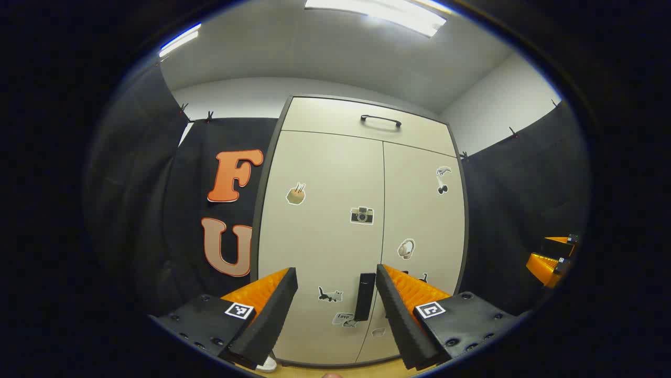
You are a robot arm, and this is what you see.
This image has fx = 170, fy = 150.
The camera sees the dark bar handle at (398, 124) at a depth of 42 centimeters.
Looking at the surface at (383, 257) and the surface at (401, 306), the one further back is the surface at (383, 257).
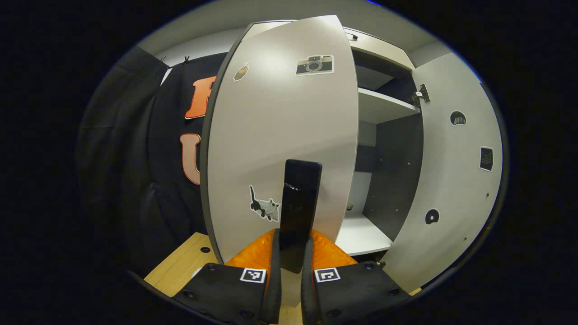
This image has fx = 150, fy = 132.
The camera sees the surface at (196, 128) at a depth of 58 centimeters.
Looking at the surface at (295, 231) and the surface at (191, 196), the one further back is the surface at (191, 196).
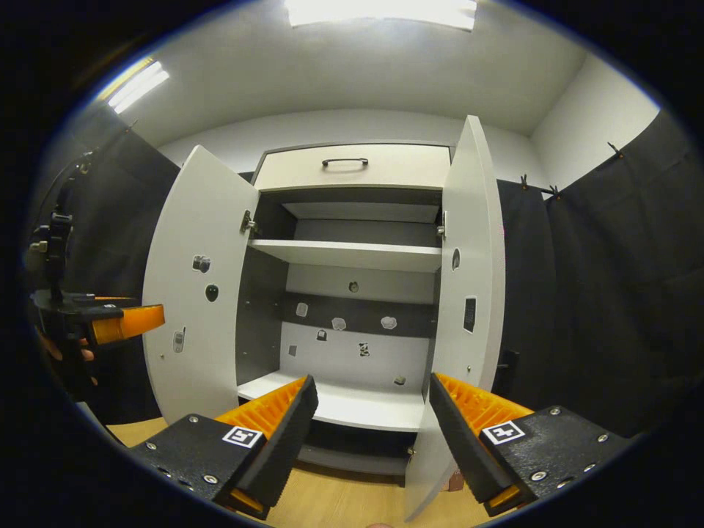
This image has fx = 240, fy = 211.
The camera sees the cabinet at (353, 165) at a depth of 53 centimeters.
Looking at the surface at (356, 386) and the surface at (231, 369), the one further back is the surface at (356, 386).
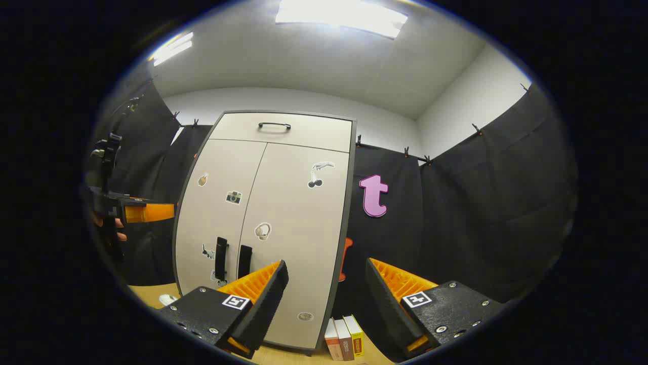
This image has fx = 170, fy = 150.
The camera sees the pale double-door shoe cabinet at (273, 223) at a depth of 40 centimeters.
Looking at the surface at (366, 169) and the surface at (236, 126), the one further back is the surface at (366, 169).
